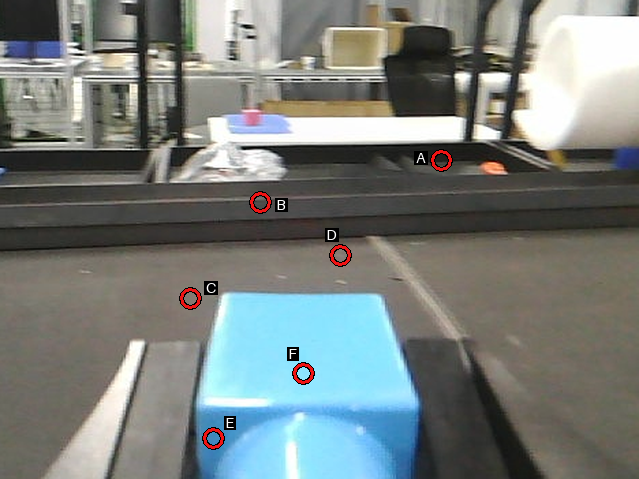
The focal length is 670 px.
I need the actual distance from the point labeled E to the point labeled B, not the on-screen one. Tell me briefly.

About 104.3 centimetres, straight-line.

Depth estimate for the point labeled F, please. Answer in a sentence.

The point labeled F sits about 9.3 centimetres away.

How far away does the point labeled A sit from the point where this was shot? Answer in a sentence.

The depth is 210.3 centimetres.

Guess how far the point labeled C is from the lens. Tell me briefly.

Close to 93.7 centimetres.

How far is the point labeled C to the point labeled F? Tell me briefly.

roughly 86.4 centimetres

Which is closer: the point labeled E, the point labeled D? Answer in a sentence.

The point labeled E is the nearer one.

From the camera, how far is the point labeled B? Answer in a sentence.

I'd estimate 112.5 centimetres.

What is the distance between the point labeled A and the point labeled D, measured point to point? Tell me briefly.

Close to 108.3 centimetres.

